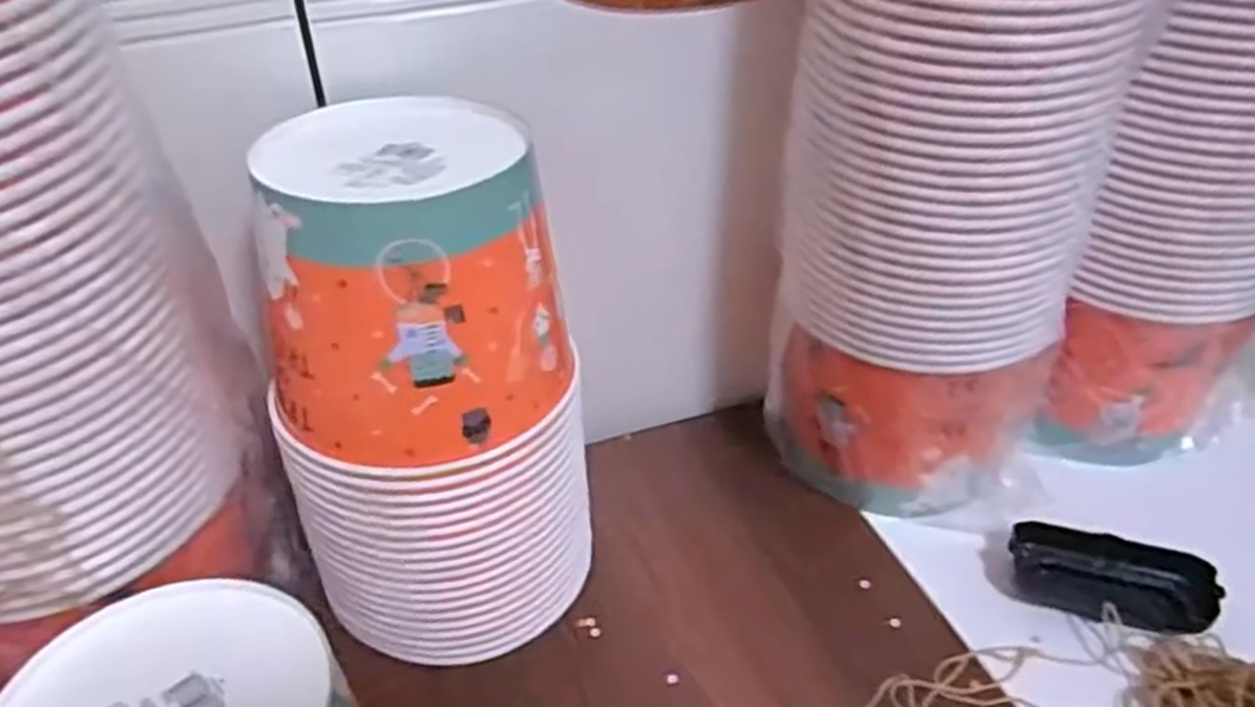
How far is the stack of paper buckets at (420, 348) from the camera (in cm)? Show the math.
Endpoints: (399, 97), (449, 667)
Physical size ≈ 30.1 cm
Apparent size = √((449 − 399)² + (667 − 97)²) = 572 px
Focal length ≈ 960 px
Distance = focal length × physical size ÷ apparent size = 960 × 30.1 ÷ 572 = 50.5 cm
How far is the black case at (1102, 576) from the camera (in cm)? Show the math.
Endpoints: (1012, 558), (1224, 597)
Physical size ≈ 12.6 cm
Apparent size = √((1224 − 1012)² + (597 − 558)²) = 216 px
Distance = focal length × physical size ÷ apparent size = 960 × 12.6 ÷ 216 = 56.0 cm
